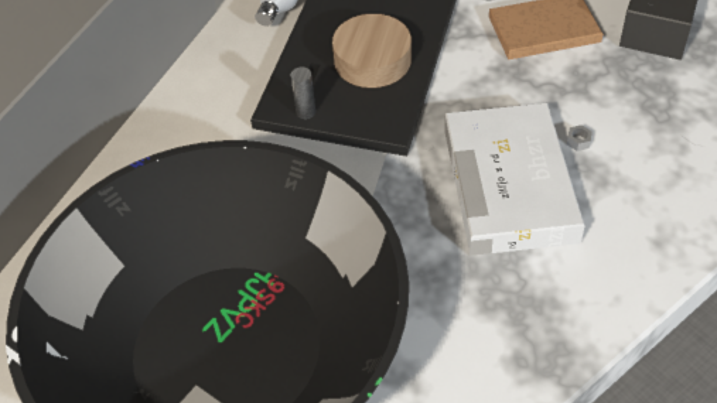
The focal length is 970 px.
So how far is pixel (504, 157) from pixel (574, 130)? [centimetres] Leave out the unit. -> 5.3
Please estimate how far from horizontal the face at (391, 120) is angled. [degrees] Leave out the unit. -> 0
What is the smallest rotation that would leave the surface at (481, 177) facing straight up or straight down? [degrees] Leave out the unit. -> 0
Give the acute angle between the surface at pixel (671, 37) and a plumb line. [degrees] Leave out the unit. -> 0
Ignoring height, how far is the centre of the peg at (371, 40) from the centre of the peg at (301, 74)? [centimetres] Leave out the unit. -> 5.7
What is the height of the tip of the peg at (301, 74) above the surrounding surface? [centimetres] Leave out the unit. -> 3.1
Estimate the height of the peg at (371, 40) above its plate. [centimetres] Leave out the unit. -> 1.6
